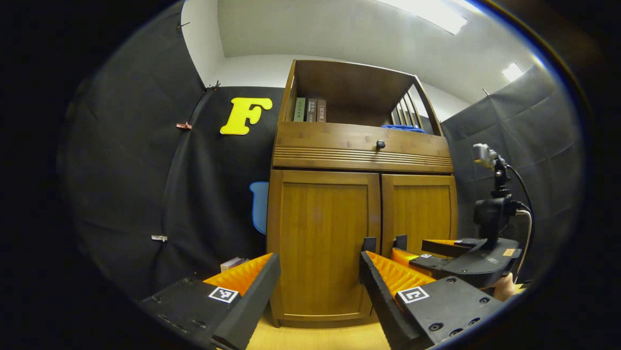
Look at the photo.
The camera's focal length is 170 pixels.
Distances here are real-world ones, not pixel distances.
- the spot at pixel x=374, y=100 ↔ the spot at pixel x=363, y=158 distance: 62.8 cm.
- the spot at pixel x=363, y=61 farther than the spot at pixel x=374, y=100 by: 95.5 cm.
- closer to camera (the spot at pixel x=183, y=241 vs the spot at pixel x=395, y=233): The spot at pixel x=395, y=233.
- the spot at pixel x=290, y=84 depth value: 56.3 cm.
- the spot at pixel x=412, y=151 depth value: 44.2 cm.
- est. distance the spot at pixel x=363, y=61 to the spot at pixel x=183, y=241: 281.4 cm.
